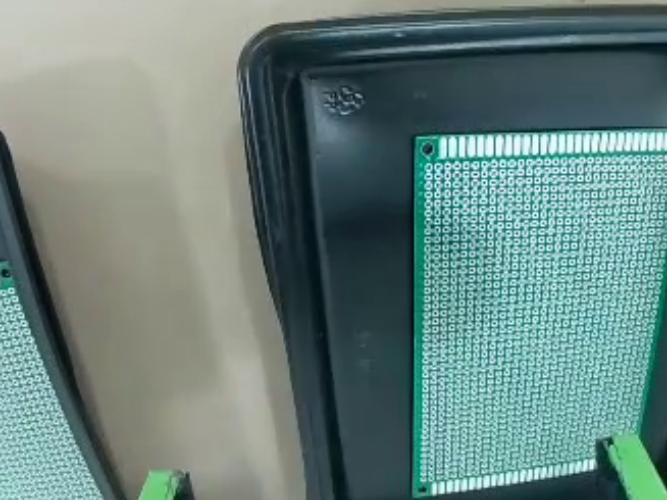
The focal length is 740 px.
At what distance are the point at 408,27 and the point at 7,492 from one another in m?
0.185

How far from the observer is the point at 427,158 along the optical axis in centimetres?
18.8

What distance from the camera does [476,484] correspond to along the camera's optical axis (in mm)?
232

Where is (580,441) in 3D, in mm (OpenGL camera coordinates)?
(81, -64, -231)

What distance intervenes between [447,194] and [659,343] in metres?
0.090

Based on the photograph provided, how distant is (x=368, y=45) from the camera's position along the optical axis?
15.5cm

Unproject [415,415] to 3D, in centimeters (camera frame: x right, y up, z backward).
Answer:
(2.4, -5.0, -21.8)

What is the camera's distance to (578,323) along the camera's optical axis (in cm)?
21.3

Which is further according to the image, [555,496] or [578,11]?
[555,496]

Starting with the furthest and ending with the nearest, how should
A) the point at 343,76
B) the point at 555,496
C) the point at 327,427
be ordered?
the point at 555,496, the point at 327,427, the point at 343,76

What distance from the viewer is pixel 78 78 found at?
17.1cm

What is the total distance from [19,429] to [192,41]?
12.5cm

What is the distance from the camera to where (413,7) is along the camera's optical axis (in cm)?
17.3

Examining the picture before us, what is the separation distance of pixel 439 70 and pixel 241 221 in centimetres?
6.3

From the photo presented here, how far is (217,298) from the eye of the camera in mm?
197

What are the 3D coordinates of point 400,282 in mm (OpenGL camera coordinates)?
(18, -9, -201)

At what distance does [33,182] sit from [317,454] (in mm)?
103

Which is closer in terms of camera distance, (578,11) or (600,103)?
(578,11)

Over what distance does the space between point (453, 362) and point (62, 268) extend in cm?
11.4

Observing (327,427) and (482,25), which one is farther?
(327,427)

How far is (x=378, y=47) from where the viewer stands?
0.157m

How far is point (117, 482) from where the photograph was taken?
0.670 feet

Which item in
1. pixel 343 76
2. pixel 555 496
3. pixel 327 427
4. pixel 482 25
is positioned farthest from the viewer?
pixel 555 496
